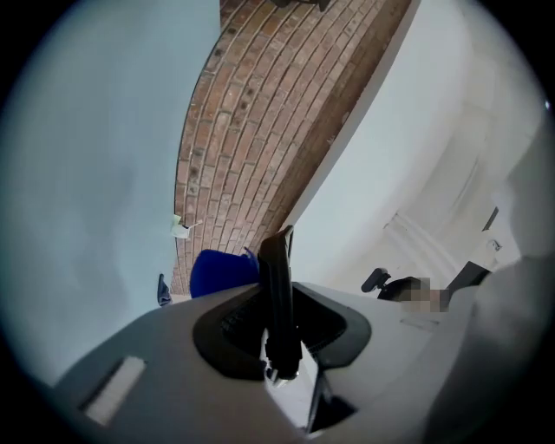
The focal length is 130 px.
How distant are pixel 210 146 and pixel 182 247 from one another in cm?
69.4

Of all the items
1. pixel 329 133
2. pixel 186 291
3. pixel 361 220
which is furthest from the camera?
pixel 186 291

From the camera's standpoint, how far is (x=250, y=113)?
44.1cm

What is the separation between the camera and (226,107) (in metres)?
0.397

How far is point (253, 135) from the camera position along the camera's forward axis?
0.509 m

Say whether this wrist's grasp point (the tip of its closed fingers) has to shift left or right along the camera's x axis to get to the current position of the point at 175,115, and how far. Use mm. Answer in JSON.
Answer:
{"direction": "left", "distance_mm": 332}

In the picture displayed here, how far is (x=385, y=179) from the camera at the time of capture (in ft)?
2.561

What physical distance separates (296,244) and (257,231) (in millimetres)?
296

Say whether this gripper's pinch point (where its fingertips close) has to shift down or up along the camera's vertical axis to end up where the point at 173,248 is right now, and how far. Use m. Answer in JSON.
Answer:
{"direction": "down", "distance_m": 0.122}

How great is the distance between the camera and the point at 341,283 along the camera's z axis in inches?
74.40

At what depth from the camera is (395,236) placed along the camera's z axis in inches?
50.33

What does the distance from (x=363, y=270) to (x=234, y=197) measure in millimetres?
1957

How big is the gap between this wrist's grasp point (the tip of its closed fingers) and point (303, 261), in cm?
109.2

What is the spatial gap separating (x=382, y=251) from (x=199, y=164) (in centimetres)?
212.2

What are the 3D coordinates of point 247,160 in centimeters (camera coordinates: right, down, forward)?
(-14.0, -28.3, 57.7)

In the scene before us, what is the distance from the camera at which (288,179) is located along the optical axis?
2.346 ft

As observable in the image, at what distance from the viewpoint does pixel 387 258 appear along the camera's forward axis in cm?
139.0

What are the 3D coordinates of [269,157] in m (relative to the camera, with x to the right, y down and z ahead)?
(-0.039, -0.309, 0.599)

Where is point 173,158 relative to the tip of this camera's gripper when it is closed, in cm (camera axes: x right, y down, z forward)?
(-41.6, -29.9, 29.3)

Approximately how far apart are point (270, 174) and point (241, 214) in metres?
0.293

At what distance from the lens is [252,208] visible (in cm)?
77.1

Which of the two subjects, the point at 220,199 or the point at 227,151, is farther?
the point at 220,199

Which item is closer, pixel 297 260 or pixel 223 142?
pixel 223 142

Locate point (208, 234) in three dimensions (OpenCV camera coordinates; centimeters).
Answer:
(-44.4, 9.0, 78.6)

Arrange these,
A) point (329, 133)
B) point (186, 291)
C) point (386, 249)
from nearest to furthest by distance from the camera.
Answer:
point (329, 133) < point (186, 291) < point (386, 249)

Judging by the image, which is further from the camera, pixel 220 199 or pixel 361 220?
pixel 361 220

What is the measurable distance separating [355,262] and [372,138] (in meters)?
1.743
